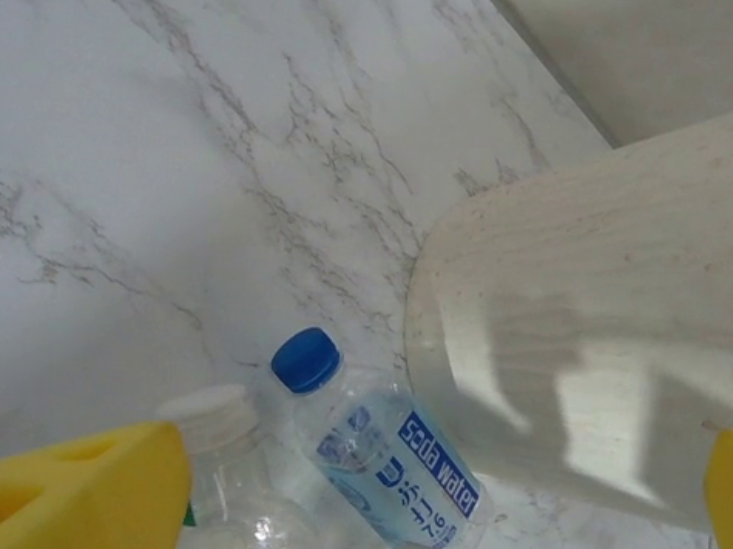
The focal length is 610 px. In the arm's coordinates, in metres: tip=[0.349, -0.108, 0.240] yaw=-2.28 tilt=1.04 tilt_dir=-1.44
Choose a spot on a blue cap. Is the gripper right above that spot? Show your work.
Blue cap: at (307, 360)
Where the gripper would land: (35, 404)
Gap right in the picture ≈ 0.106 m
Gap up in the picture ≈ 0.021 m
Picture right, in the arm's axes = (cos(yaw), sin(yaw)) = (cos(-2.28), sin(-2.28)) = (-0.651, -0.759)
Picture up, in the arm's axes = (-sin(yaw), cos(yaw)) = (0.759, -0.651)
Move = gap right × picture right + gap up × picture up = 0.106 × (-0.651, -0.759) + 0.021 × (0.759, -0.651) = (-0.053, -0.094) m
New position = tip + move = (0.349, -0.108) + (-0.053, -0.094) = (0.296, -0.202) m
Distance to move = √((-0.053)² + (-0.094)²) = 0.108 m
Lined up (within 0.02 m)? 0.108 ≥ 0.02, so no
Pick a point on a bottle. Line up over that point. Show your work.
Bottle: at (366, 432)
Where the gripper would land: (35, 404)
Gap right in the picture ≈ 0.136 m
Gap up in the picture ≈ -0.015 m
Picture right, in the arm's axes = (cos(yaw), sin(yaw)) = (cos(-2.28), sin(-2.28)) = (-0.651, -0.759)
Picture up, in the arm's axes = (-sin(yaw), cos(yaw)) = (0.759, -0.651)
Move = gap right × picture right + gap up × picture up = 0.136 × (-0.651, -0.759) + (-0.015) × (0.759, -0.651) = (-0.100, -0.093) m
New position = tip + move = (0.349, -0.108) + (-0.100, -0.093) = (0.249, -0.201) m
Distance to move = √((-0.100)² + (-0.093)²) = 0.137 m
Lined up already (within 0.02 m)? 0.137 ≥ 0.02, so no
